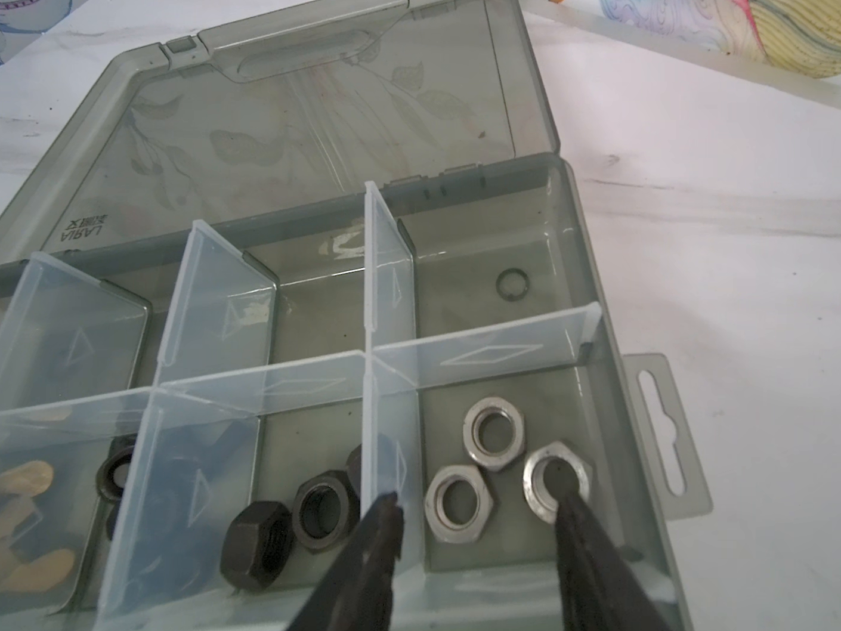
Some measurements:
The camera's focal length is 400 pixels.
Tell me how far into the scene the silver nut at <454, 533> sits, measured from the camera. Round it.
14 centimeters
Does the silver nut at <454, 533> fit in 4 centimeters of space side to side? Answer yes or no.
yes
